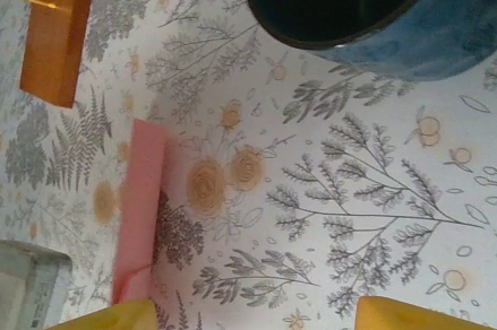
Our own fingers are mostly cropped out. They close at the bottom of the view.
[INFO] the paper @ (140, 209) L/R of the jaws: left
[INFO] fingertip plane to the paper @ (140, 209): 21.1cm
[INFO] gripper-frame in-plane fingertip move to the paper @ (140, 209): left: 8.1cm, then down: 10.6cm
